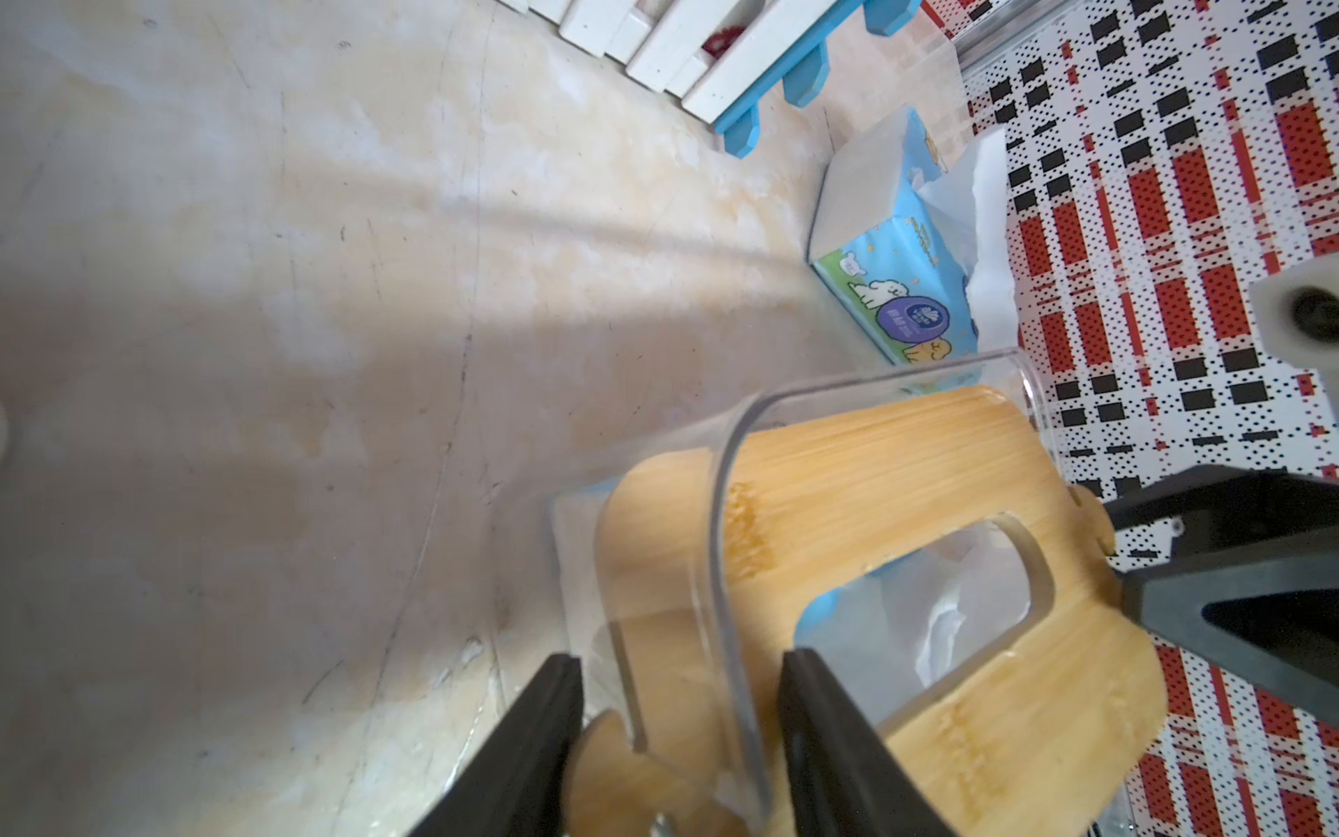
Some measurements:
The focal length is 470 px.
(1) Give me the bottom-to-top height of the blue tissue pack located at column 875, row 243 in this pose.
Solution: around 6.0 cm
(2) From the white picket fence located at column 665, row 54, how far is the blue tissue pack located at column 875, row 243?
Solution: around 13.7 cm
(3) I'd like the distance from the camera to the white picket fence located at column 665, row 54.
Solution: around 19.6 cm
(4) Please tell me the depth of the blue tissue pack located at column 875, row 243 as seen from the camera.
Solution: around 25.3 cm
